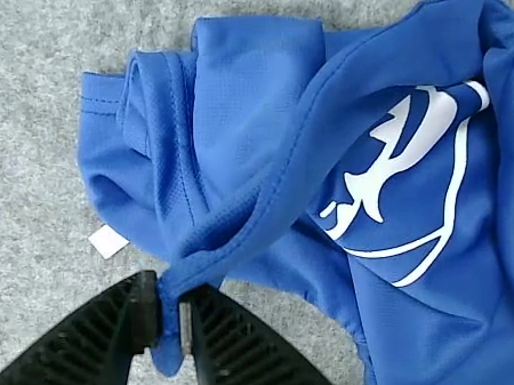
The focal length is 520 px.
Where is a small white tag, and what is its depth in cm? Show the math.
Position in the image: (107, 240)
Edges: (98, 229), (117, 252)
Apparent span = √((117 - 98)² + (252 - 229)²) = 30 px
Actual span ≈ 1.5 cm
Distance = focal length · actual span / apparent span = 520 · 1.5 / 30 = 26.0 cm
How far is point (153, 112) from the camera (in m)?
0.20
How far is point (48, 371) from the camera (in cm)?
9.5
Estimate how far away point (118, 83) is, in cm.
22.8
